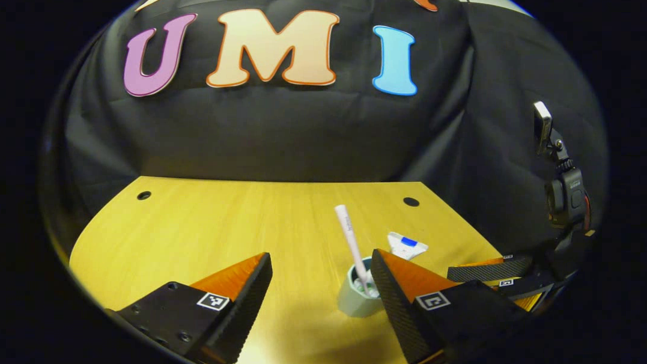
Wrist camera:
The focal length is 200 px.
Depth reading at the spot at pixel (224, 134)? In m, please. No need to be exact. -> 0.51 m
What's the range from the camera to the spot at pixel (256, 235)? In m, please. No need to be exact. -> 0.40 m
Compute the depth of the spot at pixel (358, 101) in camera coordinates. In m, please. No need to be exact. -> 0.55 m
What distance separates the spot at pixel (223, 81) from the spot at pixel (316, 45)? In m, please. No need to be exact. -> 0.29 m
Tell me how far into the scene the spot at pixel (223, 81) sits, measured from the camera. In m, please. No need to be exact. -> 0.42 m
